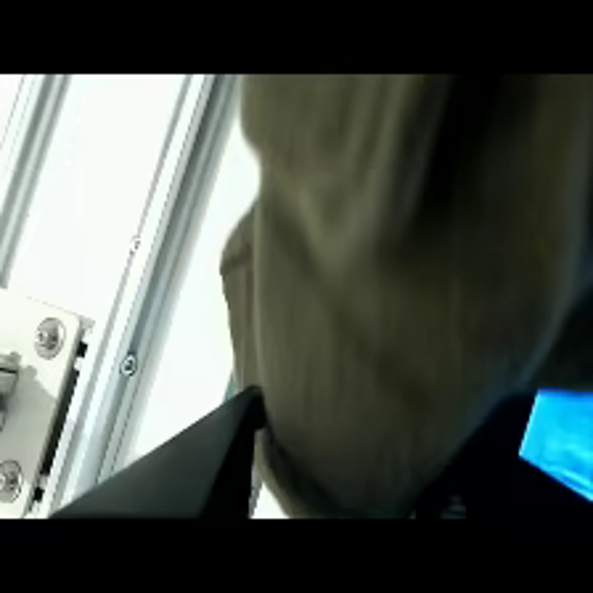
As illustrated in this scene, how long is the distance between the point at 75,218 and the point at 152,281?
0.067m

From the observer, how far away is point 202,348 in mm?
270

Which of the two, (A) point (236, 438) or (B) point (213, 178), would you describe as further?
(B) point (213, 178)

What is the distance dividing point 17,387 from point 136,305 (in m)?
0.081

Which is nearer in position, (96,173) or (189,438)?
(189,438)

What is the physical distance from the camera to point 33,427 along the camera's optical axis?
0.301 meters

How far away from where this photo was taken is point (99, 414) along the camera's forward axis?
0.284 meters

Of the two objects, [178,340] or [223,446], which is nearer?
[223,446]

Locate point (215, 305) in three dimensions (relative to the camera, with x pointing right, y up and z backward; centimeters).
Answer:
(-1.9, 1.1, -26.9)

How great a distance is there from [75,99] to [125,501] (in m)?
0.290

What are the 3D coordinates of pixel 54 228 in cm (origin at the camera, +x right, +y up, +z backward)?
(-10.9, 5.4, -32.5)

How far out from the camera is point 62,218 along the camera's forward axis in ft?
1.064

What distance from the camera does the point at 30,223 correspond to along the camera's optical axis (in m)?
0.335

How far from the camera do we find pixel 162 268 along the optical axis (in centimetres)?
28.5

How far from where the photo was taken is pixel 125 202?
301 millimetres

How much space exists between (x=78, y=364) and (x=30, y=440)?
0.045 metres

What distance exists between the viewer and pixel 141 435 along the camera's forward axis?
0.278 metres

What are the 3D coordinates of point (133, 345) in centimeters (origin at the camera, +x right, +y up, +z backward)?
(-5.8, -0.8, -28.6)

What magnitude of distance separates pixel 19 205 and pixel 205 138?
4.89 inches

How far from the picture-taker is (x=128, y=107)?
0.312 metres

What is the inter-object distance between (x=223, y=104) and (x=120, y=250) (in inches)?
3.35
